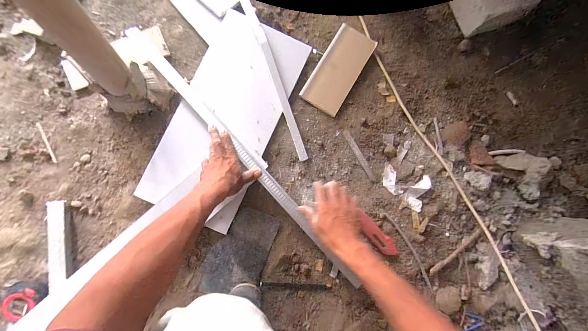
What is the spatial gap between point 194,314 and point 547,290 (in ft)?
2.388

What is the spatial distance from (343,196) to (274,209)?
0.170 m

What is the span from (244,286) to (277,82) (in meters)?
0.465

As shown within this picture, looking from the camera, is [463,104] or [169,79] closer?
[169,79]

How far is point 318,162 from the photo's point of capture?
1.960 feet

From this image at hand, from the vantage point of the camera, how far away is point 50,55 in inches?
23.66

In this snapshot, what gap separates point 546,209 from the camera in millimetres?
621

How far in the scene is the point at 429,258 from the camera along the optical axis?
0.585m

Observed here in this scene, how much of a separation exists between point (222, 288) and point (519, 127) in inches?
34.44

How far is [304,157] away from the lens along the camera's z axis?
58.5cm

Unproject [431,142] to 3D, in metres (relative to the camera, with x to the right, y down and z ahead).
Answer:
(0.343, -0.058, 0.624)

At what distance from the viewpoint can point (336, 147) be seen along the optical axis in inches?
23.73

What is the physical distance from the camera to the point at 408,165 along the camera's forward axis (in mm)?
613

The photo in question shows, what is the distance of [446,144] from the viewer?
62.4cm

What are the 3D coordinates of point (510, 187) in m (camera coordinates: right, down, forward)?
(0.554, 0.056, 0.637)

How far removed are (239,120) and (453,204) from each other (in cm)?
54.2

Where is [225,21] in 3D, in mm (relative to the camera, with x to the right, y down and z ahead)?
(-166, -350, 605)

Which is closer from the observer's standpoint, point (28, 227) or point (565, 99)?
point (28, 227)

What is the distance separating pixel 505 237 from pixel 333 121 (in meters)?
0.497

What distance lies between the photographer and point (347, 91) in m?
0.609

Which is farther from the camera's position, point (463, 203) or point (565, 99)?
point (565, 99)
